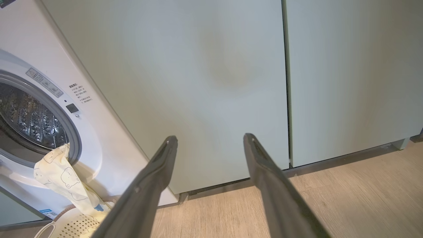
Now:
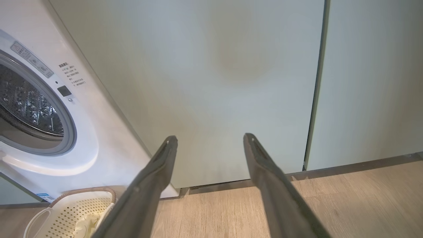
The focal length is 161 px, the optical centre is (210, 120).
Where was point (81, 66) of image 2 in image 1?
[89, 86]
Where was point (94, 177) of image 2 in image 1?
[97, 188]
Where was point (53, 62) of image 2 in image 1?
[64, 83]
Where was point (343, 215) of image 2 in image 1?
[330, 205]
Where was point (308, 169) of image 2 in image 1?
[294, 166]
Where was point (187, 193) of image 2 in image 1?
[186, 199]
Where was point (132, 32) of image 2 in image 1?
[132, 56]
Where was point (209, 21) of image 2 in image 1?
[194, 44]
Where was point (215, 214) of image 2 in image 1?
[213, 216]
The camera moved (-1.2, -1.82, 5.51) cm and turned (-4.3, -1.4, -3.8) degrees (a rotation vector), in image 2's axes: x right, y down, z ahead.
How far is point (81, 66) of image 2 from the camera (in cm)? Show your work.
In image 1: (89, 86)
Lens distortion: too large to triangulate
Depth ≈ 28.9 cm
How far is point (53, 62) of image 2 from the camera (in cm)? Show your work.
In image 1: (64, 83)
Lens distortion: too large to triangulate
Depth ≈ 28.2 cm
